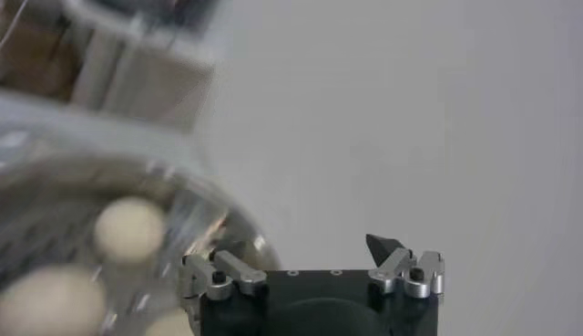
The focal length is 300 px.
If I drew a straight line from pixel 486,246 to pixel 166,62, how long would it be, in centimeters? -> 113.1 centimeters.
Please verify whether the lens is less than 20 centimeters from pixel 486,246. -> No.
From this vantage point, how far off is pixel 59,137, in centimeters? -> 62.0 centimeters.
